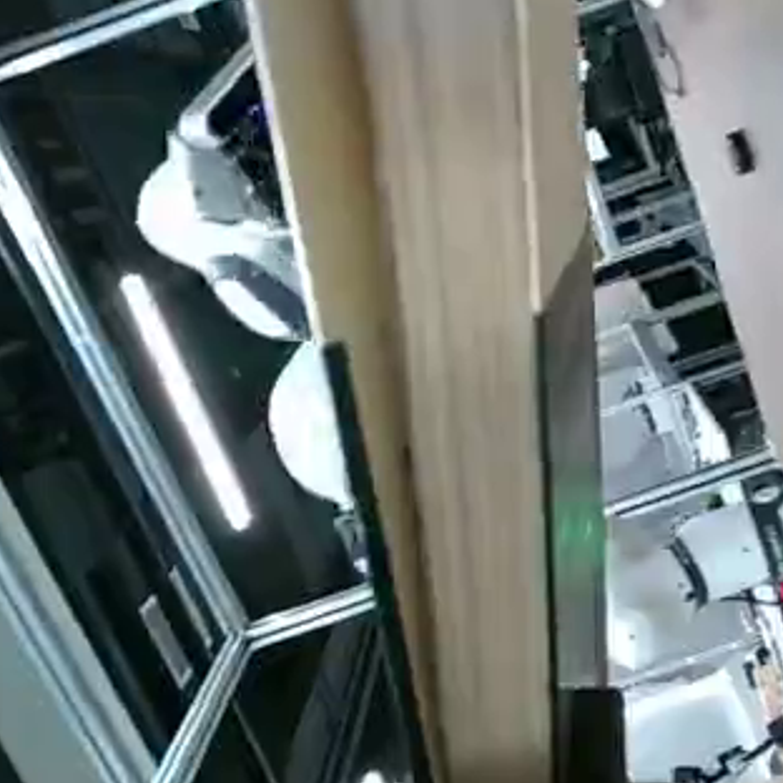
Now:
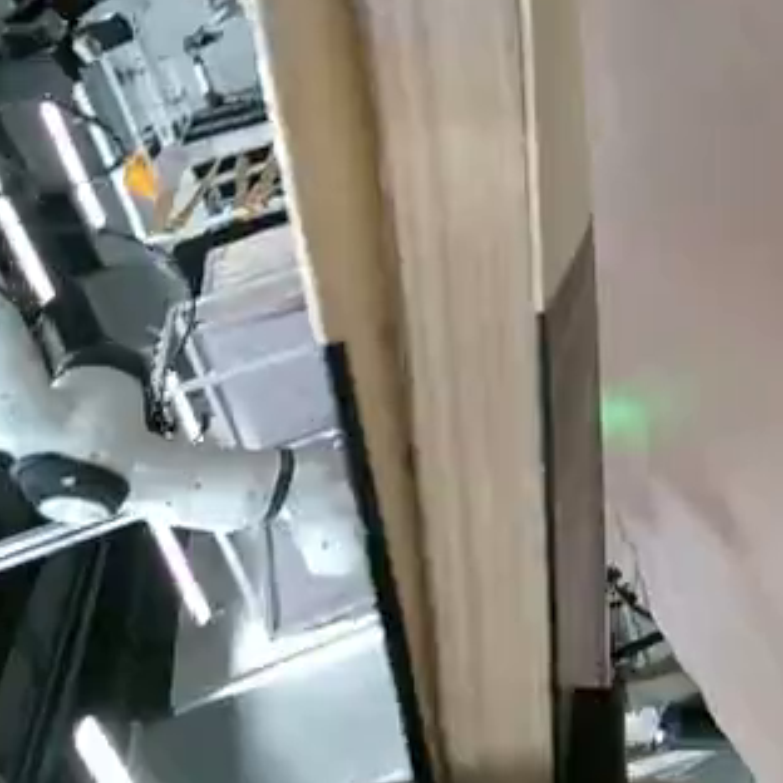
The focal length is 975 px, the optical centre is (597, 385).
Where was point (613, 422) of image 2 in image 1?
out of view
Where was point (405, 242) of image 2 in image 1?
moved
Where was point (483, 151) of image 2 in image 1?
moved
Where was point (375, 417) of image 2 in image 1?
moved
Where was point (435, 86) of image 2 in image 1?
moved
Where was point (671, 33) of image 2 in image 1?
out of view
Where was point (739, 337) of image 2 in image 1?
out of view
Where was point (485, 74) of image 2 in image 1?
moved
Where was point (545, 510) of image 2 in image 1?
moved
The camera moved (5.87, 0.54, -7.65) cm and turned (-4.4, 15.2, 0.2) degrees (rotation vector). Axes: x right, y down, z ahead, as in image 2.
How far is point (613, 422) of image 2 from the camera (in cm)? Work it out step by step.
Match in image 1: out of view, so can't triangulate
Estimated depth ~ 109.9 cm
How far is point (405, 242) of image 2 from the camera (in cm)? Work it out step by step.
Match in image 1: it moved, so can't triangulate
Estimated depth ~ 8.0 cm
